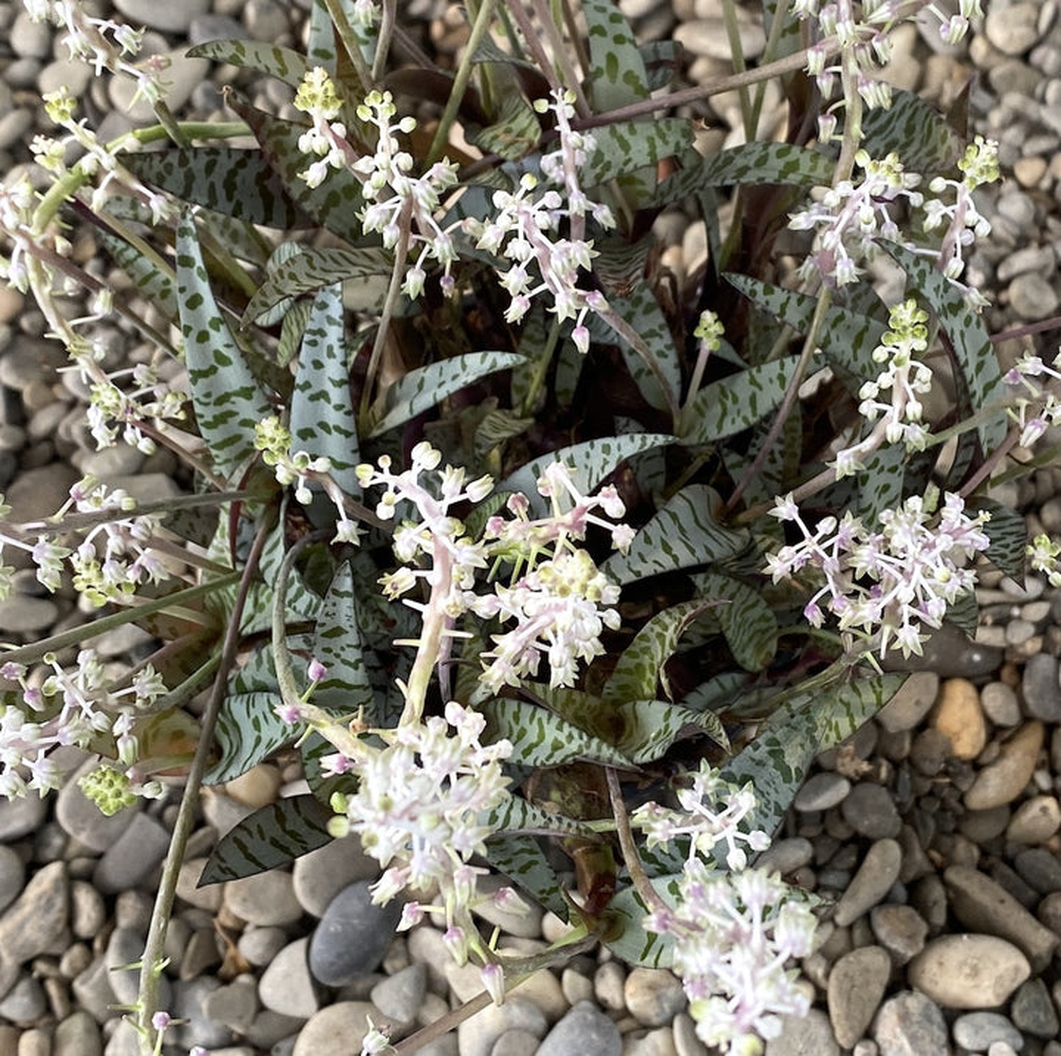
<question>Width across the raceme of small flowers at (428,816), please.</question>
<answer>About 1.1 inches.</answer>
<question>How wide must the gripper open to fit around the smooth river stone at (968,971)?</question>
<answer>About 0.8 inches.</answer>
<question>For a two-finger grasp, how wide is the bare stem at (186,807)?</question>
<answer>About 0.1 inches.</answer>
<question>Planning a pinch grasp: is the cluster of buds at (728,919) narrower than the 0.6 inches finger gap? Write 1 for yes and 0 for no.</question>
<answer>0</answer>
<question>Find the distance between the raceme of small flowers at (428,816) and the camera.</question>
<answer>About 11.6 inches.</answer>
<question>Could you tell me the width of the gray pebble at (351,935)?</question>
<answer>About 0.8 inches.</answer>
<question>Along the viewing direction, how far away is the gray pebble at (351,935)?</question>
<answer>About 19.7 inches.</answer>
